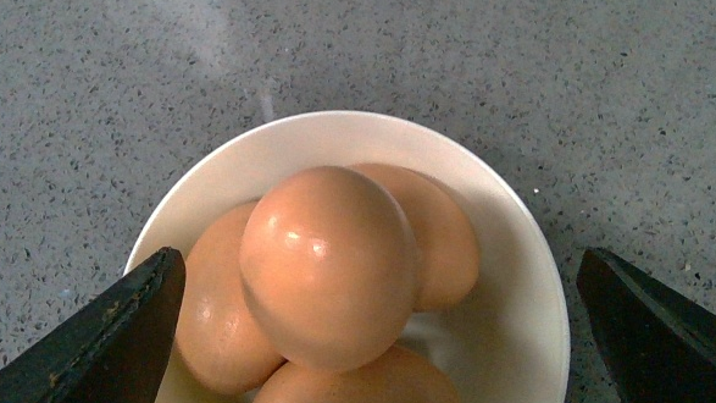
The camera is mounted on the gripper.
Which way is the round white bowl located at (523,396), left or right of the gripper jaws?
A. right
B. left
A
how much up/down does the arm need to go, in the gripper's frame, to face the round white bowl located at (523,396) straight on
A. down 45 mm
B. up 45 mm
A
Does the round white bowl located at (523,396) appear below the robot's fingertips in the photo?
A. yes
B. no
A
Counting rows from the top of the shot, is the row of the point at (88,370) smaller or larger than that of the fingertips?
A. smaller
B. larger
B
